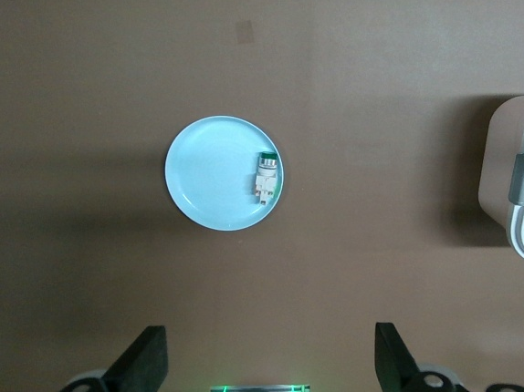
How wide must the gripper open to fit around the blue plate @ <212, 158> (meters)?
roughly 0.186 m
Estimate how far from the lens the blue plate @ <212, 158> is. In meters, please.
roughly 0.561 m
